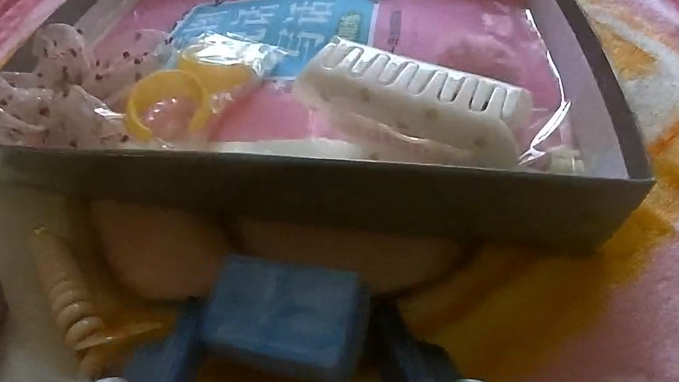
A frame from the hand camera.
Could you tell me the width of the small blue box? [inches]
About 1.2 inches
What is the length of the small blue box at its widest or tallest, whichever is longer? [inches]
About 1.7 inches
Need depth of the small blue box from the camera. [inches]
About 4.1 inches
